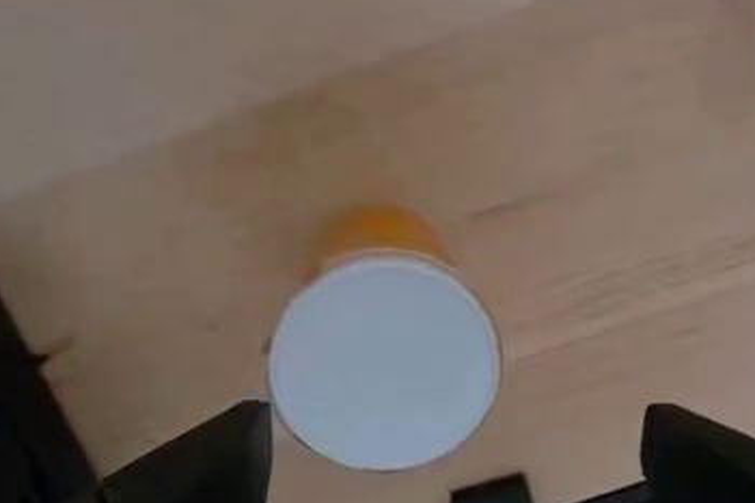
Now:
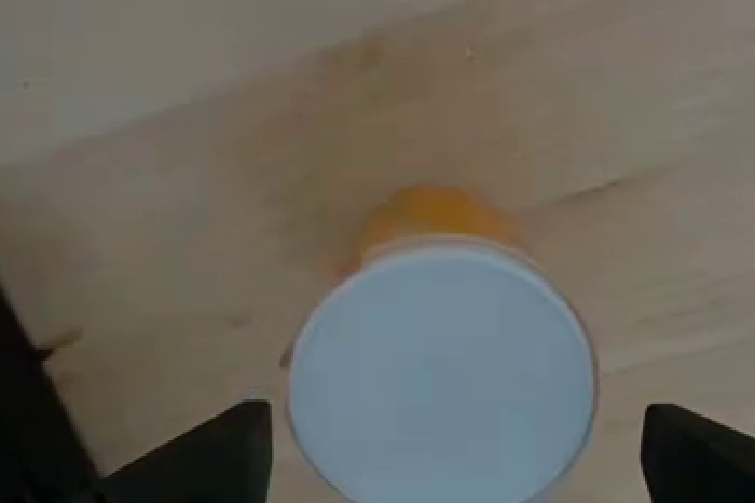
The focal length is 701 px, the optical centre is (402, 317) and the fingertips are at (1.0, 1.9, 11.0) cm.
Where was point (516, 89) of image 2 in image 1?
[439, 125]
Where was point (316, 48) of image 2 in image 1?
[271, 96]
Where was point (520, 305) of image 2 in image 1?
[439, 300]
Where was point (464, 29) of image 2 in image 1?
[397, 78]
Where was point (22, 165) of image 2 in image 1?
[19, 197]
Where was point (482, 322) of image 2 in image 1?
[412, 314]
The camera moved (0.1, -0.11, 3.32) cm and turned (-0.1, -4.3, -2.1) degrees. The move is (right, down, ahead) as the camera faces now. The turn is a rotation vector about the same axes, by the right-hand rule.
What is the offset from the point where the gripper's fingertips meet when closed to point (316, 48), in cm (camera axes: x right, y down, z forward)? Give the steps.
Match in image 1: (271, 96)
Lens distortion: small
Without the rotation = (271, 96) rotated by (0.1, 4.3, 2.1) degrees = (333, 93)
Parallax in y = 93 - 48 = 45 px
Pixels from centre = 93 - 317 = -224 px
Depth = (focal length * move down - pixels from centre * move ahead) / parallax = (701 * (-0.11) - (-224) * 3.32) / 45 = (-77.11 - (-743.68)) / 45 = 666.57 / 45 = 14.8 cm
Right of the camera = (x - centre x) * depth / focal length = (316 - 402) * 14.8 / 701 = -1.8 cm
Down from the camera = (y - centre y) * depth / focal length = (48 - 317) * 14.8 / 701 = -5.7 cm
Offset = (right, down, depth) - fingertips = (-1.8, -5.7, 14.8) - (1.0, 1.9, 11.0) = (-2.8, -7.6, 3.8) cm
If I closed now, would that point be between the fingertips? no
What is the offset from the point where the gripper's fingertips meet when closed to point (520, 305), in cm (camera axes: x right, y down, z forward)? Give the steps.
Match in image 1: (439, 300)
Lens distortion: small
Without the rotation = (439, 300) rotated by (0.1, 4.3, 2.1) degrees = (493, 301)
Parallax in x = 493 - 520 = -27 px
Pixels from centre = 493 - 402 = 91 px
Depth = (focal length * move right - pixels from centre * move ahead) / parallax = (701 * 0.1 - 91 * 3.32) / (-27) = (70.1 - 302.12) / (-27) = -232.02 / (-27) = 8.6 cm
Right of the camera = (x - centre x) * depth / focal length = (520 - 402) * 8.6 / 701 = 1.4 cm
Down from the camera = (y - centre y) * depth / focal length = (305 - 317) * 8.6 / 701 = -0.1 cm
Offset = (right, down, depth) - fingertips = (1.4, -0.1, 8.6) - (1.0, 1.9, 11.0) = (0.4, -2.0, -2.4) cm
If I closed now, would that point be between the fingertips? no
